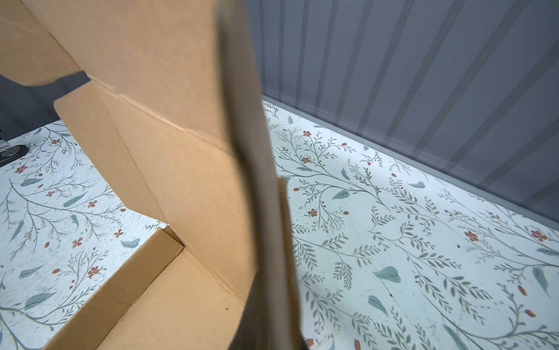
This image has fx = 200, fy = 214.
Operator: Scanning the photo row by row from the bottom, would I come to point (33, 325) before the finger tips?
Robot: Yes.
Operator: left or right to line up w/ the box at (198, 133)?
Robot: Left.
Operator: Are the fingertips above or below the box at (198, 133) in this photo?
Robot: Below.
